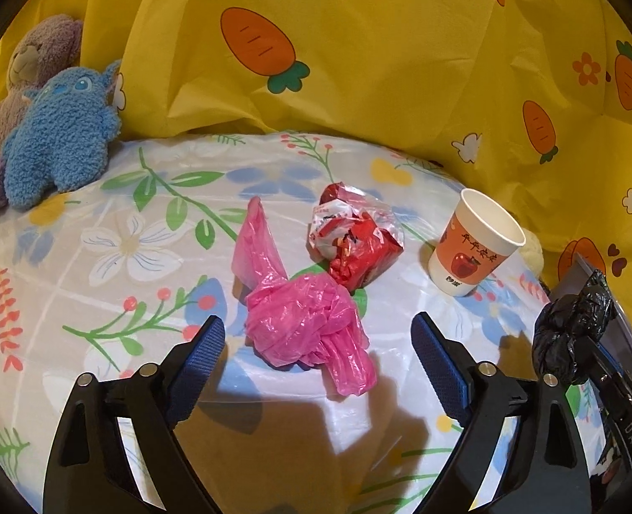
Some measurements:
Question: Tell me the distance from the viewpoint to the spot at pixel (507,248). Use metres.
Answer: 0.151 m.

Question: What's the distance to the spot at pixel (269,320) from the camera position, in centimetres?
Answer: 11.6 cm.

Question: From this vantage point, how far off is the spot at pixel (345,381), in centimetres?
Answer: 11.2 cm.

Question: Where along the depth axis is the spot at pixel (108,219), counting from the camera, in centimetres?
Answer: 17.7 cm.

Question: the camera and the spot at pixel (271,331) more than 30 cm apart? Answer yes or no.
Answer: No.

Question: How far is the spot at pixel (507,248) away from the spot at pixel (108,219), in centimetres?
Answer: 33.9 cm.

